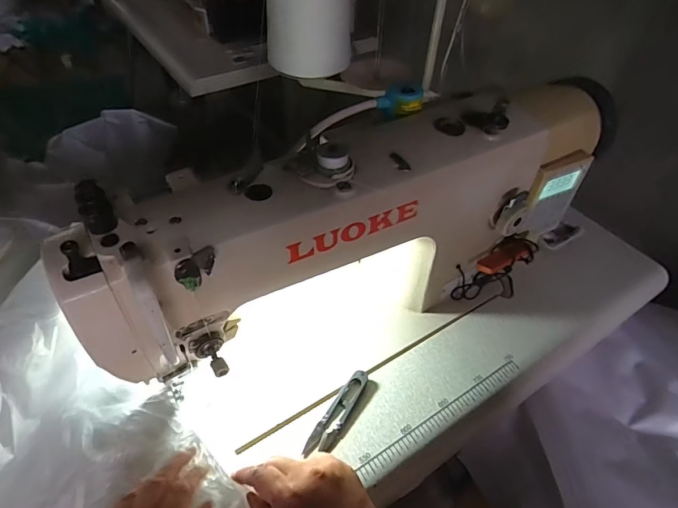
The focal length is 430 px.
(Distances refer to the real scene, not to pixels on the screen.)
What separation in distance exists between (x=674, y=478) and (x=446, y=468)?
58.4 centimetres

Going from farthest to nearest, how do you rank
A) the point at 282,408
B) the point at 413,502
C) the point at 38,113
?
the point at 38,113 > the point at 413,502 > the point at 282,408

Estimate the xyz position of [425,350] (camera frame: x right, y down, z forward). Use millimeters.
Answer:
(100, 112, 494)

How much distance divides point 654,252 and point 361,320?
79.2 centimetres

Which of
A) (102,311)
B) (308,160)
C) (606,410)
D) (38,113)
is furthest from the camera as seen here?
(38,113)

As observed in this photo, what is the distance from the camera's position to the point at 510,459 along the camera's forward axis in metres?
0.654

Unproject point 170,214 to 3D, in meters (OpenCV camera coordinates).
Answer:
(-0.121, -0.029, 0.307)

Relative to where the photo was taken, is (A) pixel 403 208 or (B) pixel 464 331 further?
(B) pixel 464 331

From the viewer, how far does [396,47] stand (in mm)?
806

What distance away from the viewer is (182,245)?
0.289 m

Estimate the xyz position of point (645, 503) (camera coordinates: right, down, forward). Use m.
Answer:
(0.394, 0.321, 0.550)

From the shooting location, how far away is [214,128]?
78.55 inches

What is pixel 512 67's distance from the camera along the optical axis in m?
0.998

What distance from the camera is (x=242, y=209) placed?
0.316 m

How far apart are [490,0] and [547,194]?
14.05 inches

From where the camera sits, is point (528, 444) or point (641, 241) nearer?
point (528, 444)

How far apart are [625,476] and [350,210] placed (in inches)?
21.63

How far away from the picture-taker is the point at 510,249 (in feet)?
1.661

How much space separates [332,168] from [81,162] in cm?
129.8

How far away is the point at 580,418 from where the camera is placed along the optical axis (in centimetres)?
61.9

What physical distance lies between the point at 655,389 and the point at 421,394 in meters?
0.490

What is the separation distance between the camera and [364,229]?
359 mm

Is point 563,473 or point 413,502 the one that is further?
point 413,502
